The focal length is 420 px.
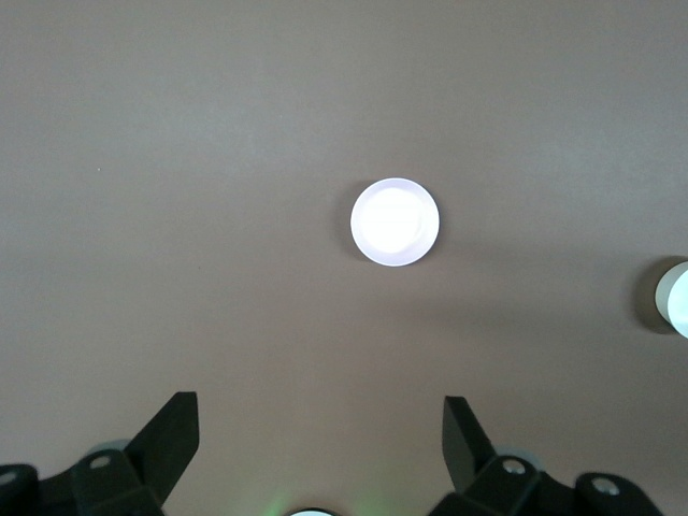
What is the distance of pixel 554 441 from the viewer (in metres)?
0.652

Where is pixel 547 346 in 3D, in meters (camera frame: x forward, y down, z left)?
(0.629, 0.128, -0.304)

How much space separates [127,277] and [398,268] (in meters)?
0.422

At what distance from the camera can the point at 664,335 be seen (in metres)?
0.617

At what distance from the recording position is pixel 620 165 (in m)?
0.580

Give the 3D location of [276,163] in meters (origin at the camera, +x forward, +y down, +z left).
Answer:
(0.608, -0.144, 0.103)

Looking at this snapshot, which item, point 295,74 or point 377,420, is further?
point 377,420

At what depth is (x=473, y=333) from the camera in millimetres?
633

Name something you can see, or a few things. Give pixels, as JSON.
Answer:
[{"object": "white bowl", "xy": [675, 299]}]

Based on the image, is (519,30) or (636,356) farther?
(636,356)

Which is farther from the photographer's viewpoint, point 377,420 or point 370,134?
point 377,420

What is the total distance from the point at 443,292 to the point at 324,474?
1.188ft

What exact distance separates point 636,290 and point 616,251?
2.71 inches

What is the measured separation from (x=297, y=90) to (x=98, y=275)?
0.421 metres

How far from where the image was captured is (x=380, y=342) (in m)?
0.644

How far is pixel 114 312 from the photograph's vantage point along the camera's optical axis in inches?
26.02

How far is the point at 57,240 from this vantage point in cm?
64.6

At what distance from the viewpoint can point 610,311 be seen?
615 millimetres
